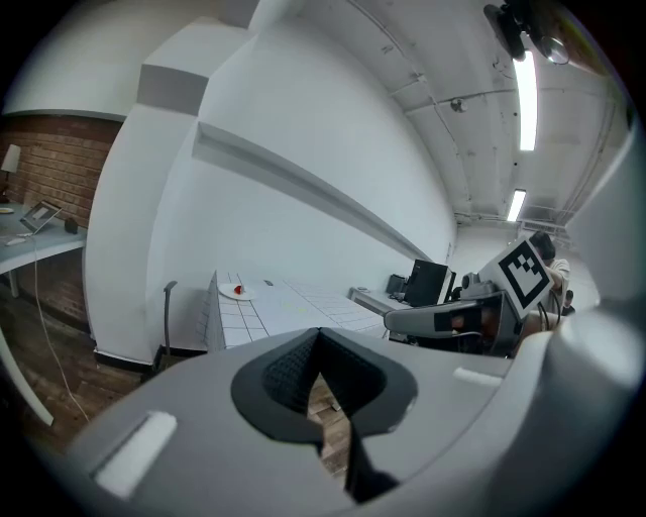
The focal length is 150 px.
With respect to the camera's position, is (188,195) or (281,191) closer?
(188,195)

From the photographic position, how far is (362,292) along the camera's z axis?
1.478 m

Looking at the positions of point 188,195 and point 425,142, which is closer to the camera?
point 188,195

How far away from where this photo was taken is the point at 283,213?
38.84 inches

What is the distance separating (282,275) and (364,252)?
87.8 centimetres

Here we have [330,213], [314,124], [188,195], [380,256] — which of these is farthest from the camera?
[380,256]

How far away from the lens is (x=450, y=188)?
2516mm

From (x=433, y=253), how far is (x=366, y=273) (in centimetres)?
188.6

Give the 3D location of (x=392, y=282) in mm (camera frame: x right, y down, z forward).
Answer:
(941, 345, 1896)

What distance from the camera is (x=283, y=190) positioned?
95.2cm

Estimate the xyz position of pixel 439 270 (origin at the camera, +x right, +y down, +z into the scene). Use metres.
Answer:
(1.114, 0.131, 1.221)

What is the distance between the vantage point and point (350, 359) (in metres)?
0.076

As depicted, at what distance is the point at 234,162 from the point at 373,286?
5.778 ft

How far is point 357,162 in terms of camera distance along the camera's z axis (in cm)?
109.3

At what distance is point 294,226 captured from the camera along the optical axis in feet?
3.441

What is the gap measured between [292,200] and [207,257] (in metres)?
0.653

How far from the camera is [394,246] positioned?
1.837 m

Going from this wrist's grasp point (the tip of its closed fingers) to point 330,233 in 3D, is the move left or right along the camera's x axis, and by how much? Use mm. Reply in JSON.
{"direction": "right", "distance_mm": 70}

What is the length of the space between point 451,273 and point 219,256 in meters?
2.088

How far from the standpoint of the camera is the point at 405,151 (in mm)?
1493

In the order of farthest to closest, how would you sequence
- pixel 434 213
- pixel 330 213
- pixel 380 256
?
1. pixel 434 213
2. pixel 380 256
3. pixel 330 213

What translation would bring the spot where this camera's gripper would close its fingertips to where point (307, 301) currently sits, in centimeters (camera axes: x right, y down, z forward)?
(-7.7, 17.3, 63.1)

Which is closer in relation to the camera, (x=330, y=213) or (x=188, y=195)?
(x=188, y=195)

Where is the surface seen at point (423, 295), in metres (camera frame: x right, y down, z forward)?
(0.991, 0.380, 1.292)

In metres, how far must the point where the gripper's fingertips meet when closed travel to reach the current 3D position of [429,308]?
0.110

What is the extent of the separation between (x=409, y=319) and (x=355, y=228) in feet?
4.283

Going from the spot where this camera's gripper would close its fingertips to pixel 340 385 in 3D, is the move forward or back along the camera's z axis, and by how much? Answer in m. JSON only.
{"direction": "back", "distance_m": 0.030}
